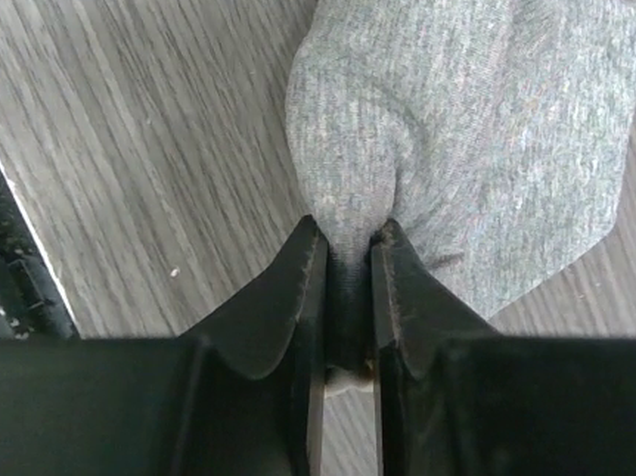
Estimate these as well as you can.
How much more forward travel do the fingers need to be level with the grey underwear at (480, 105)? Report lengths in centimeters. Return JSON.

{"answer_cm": 2.5}

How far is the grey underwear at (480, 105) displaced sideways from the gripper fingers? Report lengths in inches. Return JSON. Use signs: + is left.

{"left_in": -1.3}

